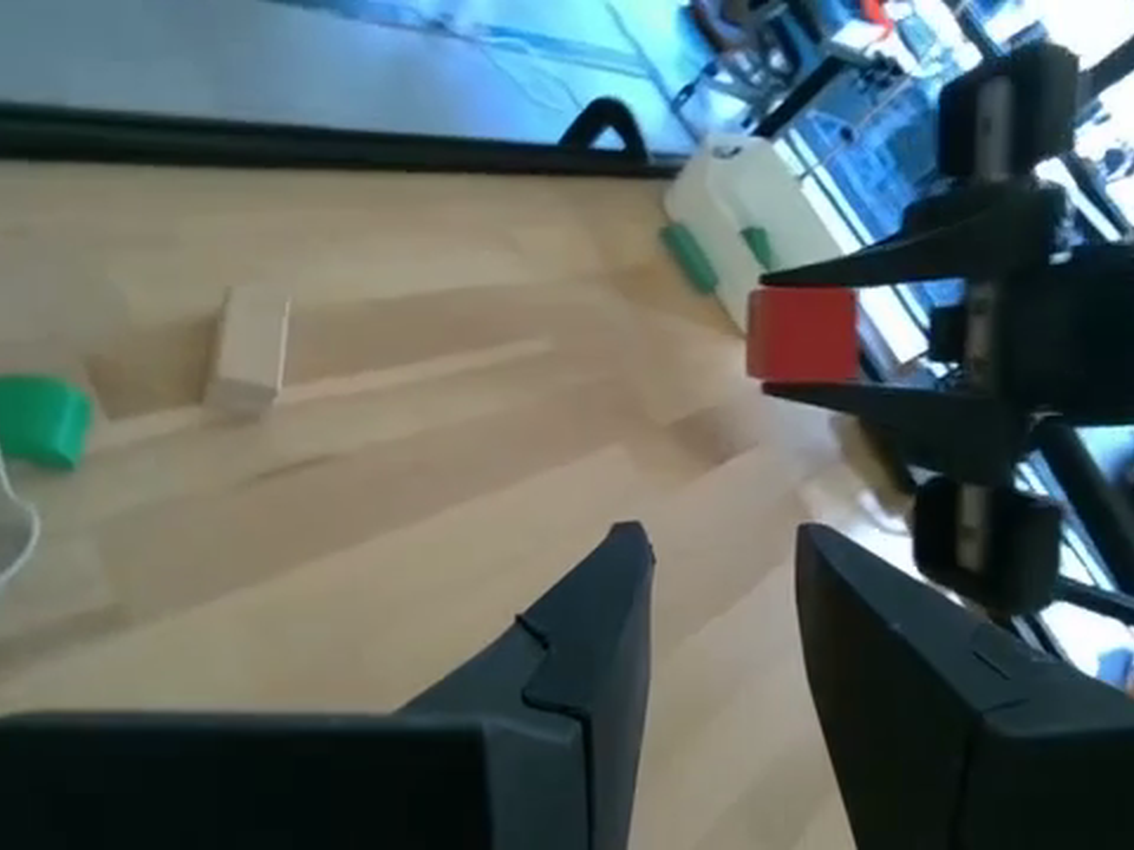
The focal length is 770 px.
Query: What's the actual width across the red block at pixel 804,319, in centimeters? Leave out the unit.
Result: 3.4
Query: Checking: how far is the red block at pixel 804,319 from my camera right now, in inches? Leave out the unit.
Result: 9.5
